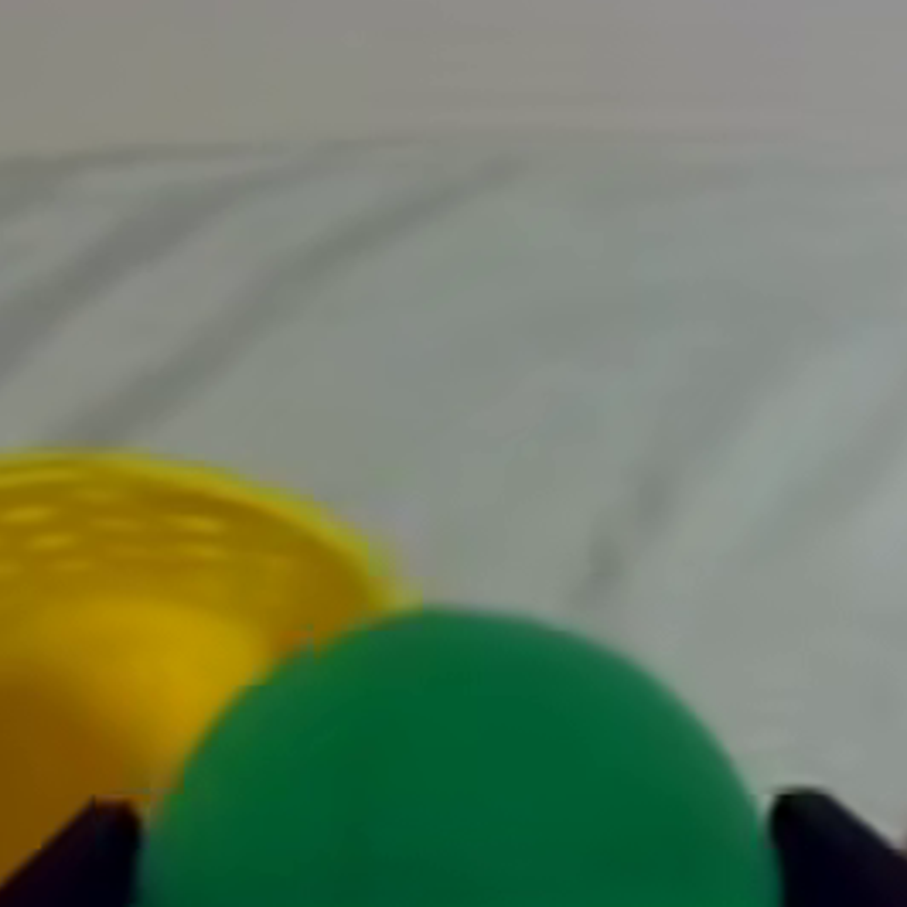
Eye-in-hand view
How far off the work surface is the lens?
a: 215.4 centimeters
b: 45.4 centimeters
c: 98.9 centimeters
b
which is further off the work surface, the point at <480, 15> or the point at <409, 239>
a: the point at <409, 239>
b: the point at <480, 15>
b
